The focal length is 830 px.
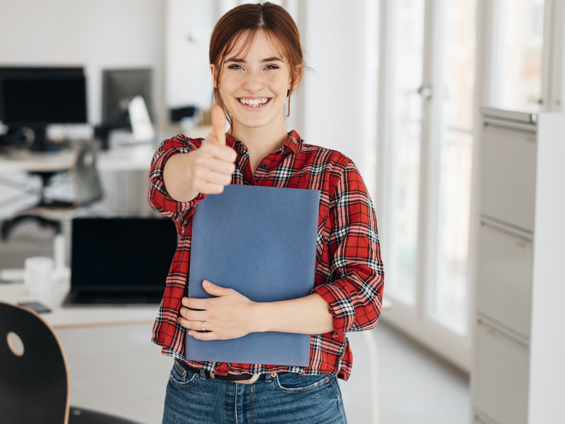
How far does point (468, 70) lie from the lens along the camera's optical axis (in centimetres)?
395

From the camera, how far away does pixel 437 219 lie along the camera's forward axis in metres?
4.32

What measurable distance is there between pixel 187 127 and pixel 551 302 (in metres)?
4.92

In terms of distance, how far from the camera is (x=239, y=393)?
129 cm

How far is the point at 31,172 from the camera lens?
664 centimetres

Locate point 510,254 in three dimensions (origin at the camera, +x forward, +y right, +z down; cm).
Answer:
(246, 67, 13)

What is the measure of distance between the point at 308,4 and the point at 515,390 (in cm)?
332

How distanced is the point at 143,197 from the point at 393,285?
322 centimetres

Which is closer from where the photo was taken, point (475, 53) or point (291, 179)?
point (291, 179)

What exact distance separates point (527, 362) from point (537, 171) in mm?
545

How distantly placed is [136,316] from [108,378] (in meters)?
1.45

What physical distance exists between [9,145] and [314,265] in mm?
5059

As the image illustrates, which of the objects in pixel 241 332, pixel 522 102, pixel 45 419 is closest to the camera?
pixel 241 332

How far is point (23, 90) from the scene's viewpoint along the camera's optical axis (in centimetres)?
602

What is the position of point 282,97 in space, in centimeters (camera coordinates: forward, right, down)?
(132, 0, -18)

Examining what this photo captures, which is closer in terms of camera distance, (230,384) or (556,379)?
(230,384)

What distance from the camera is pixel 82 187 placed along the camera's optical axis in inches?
224

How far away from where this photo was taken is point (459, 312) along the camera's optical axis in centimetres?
414

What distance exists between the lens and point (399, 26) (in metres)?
4.66

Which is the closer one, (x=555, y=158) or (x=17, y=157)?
(x=555, y=158)

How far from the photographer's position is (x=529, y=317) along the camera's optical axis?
7.69ft

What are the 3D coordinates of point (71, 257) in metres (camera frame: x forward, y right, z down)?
(2.70, -0.69, 0.15)

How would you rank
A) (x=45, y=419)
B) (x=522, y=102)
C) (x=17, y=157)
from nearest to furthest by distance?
(x=45, y=419), (x=522, y=102), (x=17, y=157)
